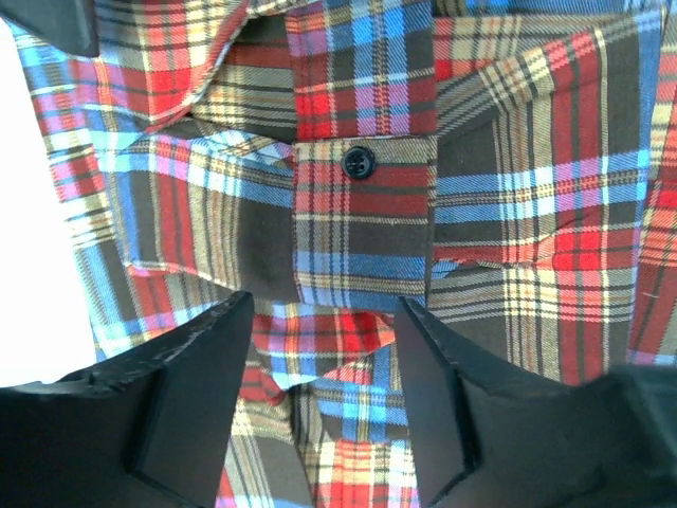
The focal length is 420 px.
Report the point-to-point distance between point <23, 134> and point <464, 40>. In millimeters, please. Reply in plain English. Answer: The 3D distance between point <23, 134> and point <464, 40> comes to 218 mm.
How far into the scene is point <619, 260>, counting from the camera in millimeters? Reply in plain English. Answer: Point <619, 260> sits 170 mm from the camera.
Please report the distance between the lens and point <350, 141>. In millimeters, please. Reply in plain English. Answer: The distance from the camera to point <350, 141> is 154 mm.
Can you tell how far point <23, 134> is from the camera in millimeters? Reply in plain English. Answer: Measured from the camera, point <23, 134> is 210 mm away.
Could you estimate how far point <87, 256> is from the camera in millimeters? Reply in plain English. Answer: Seen from the camera, point <87, 256> lies at a depth of 205 mm.
